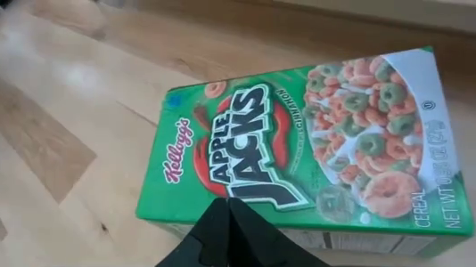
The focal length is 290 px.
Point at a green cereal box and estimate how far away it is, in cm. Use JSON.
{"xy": [317, 141], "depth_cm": 10.1}
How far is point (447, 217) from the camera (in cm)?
7.8
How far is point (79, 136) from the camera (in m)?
0.236
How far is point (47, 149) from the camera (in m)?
0.246
